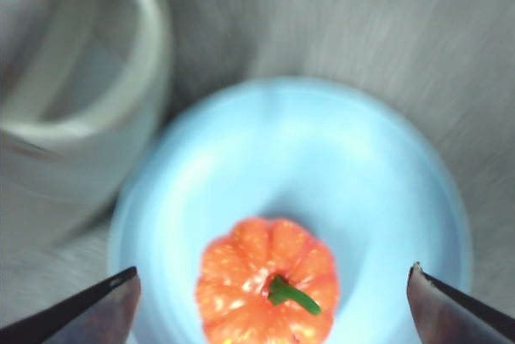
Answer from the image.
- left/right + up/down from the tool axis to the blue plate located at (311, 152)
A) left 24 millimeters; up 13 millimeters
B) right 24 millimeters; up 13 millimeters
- B
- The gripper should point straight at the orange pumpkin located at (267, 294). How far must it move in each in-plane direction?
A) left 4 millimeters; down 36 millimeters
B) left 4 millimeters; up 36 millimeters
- A
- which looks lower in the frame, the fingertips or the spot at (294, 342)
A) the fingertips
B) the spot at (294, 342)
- B
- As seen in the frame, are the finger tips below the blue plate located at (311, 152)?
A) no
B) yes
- B
